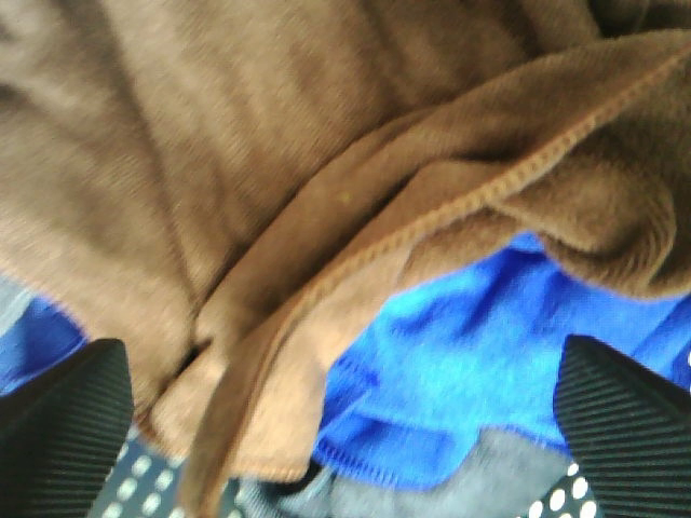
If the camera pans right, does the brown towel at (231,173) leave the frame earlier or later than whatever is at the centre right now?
earlier
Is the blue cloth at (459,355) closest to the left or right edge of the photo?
right
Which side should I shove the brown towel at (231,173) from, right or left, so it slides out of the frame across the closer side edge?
right
